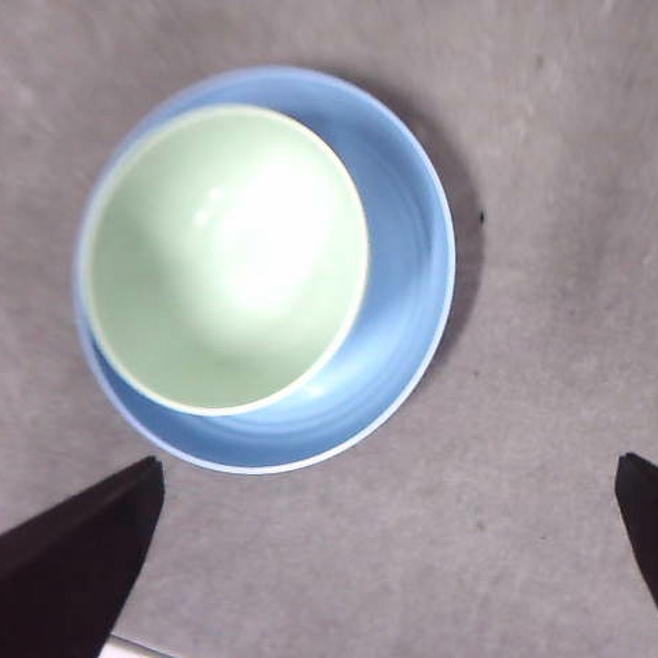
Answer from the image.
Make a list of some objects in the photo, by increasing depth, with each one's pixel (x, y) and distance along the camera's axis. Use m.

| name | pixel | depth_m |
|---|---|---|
| blue bowl | [396, 333] | 0.303 |
| light green cup | [224, 259] | 0.329 |

